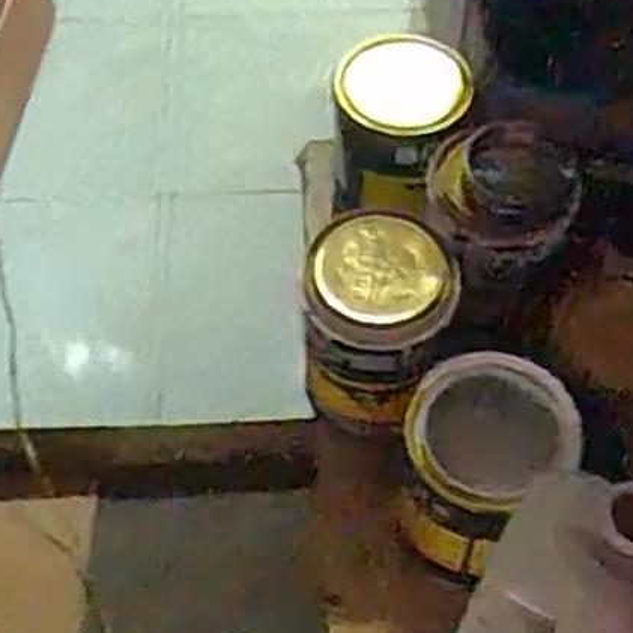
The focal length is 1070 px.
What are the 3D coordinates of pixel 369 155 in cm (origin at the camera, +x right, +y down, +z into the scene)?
(3.9, -12.0, 79.8)

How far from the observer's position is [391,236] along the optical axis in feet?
2.266

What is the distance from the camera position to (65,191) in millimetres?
1522

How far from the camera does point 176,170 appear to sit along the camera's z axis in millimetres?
1419

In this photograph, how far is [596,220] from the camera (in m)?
0.741

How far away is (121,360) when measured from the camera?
5.388ft

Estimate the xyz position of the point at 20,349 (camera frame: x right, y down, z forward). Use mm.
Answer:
(-442, 49, 1629)

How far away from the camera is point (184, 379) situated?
5.346ft

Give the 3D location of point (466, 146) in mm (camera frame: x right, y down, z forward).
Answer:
(106, -120, 752)

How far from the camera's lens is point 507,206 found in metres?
0.770

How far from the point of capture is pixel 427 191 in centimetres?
79.4

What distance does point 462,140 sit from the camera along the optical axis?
751 millimetres

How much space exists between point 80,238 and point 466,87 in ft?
2.991
